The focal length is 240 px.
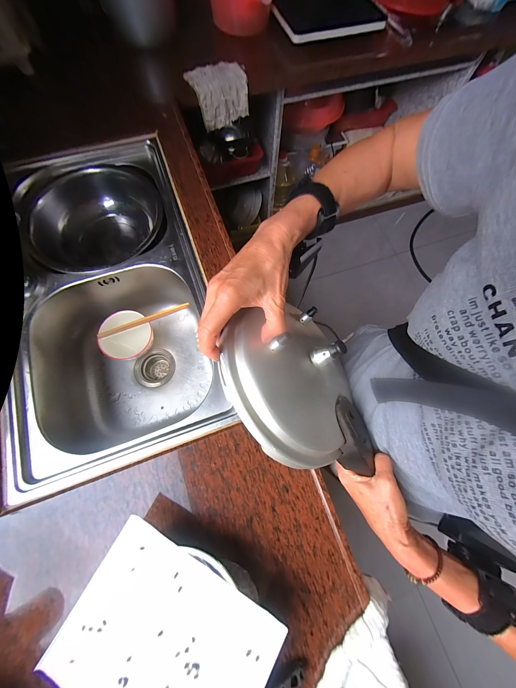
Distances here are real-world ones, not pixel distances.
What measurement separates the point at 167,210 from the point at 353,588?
830 millimetres

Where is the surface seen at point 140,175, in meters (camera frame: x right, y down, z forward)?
(-0.306, -0.440, 0.624)

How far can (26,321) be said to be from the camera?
0.493 m

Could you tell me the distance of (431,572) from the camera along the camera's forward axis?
0.798 ft

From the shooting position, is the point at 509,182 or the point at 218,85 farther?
the point at 218,85

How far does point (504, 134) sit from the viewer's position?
0.529 feet

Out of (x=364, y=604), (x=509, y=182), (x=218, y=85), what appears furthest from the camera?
(x=218, y=85)

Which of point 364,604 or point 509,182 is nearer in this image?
point 509,182

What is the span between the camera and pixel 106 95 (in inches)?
36.59

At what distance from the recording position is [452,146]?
7.89 inches

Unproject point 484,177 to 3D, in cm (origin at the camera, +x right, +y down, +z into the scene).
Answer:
(16.5, -12.1, 17.4)

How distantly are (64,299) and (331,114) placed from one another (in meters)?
1.450

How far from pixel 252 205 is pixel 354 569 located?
1.449 metres

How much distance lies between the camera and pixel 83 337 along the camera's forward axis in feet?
2.091

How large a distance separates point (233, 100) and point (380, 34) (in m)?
0.585

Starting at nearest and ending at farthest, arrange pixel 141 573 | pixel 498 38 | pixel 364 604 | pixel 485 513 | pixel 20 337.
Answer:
pixel 485 513 → pixel 141 573 → pixel 364 604 → pixel 20 337 → pixel 498 38

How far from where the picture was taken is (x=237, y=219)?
1.334 metres

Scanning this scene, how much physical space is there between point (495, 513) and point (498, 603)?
0.447 feet

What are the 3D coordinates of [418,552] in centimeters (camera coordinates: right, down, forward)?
(17.0, 22.1, 25.3)

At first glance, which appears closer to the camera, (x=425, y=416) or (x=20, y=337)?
(x=425, y=416)

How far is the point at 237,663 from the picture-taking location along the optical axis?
0.289 m

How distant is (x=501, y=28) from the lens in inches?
35.06

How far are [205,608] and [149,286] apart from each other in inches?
24.06
